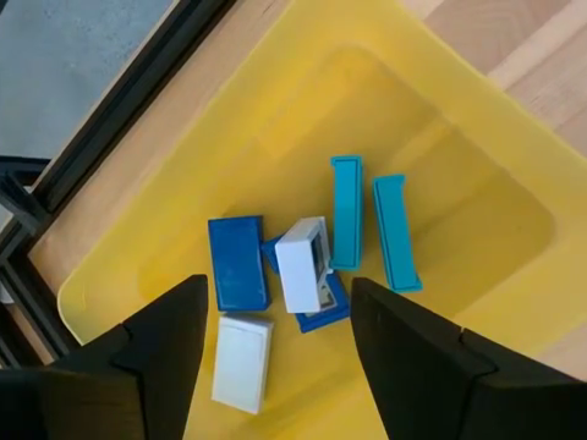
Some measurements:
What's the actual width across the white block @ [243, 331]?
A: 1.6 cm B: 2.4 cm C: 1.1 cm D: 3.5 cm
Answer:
D: 3.5 cm
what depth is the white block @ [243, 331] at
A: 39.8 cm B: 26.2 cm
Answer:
B: 26.2 cm
